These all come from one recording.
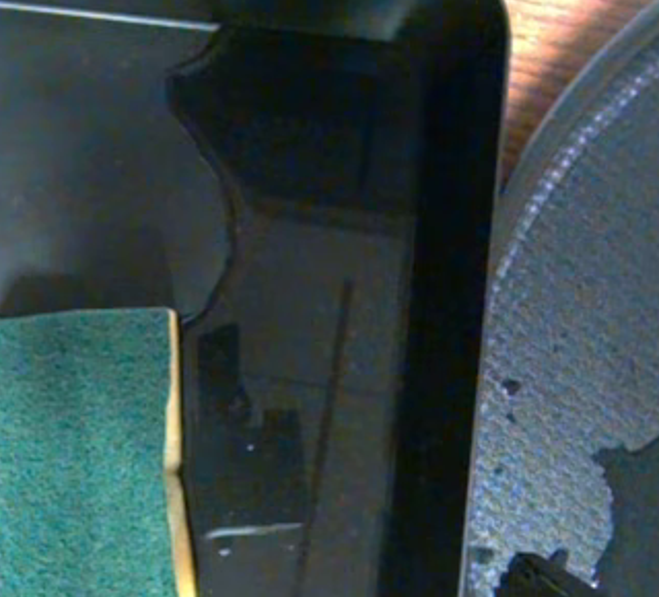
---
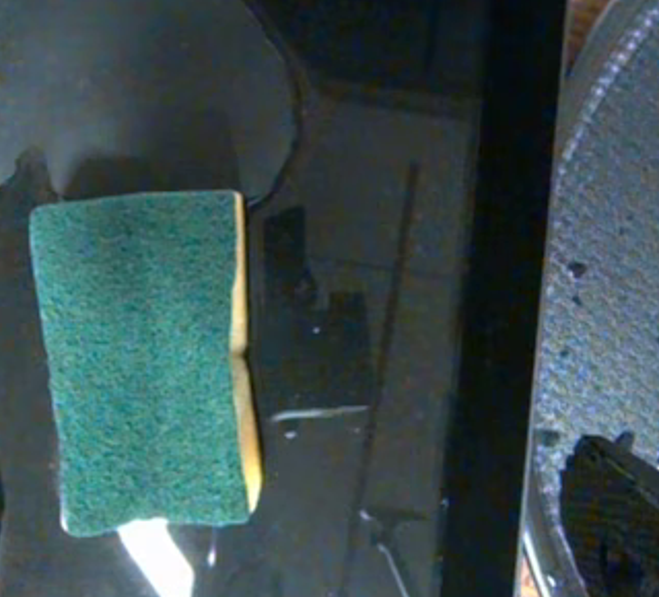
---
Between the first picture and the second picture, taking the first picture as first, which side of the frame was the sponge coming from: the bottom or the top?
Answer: The bottom
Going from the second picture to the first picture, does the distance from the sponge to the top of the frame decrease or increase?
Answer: Increase
